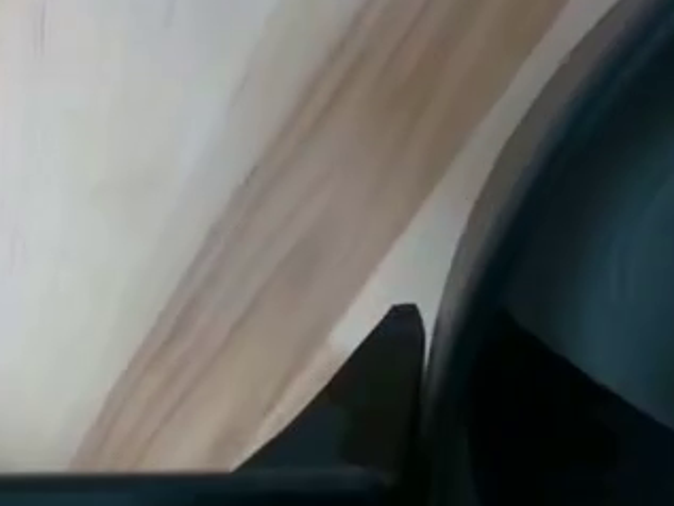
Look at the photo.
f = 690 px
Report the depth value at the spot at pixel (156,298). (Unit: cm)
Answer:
15.7 centimeters.
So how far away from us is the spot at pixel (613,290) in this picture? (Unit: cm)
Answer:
12.6 centimeters.
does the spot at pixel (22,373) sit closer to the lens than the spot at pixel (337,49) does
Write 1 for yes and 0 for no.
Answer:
0
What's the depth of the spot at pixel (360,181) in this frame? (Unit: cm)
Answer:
13.3 centimeters.
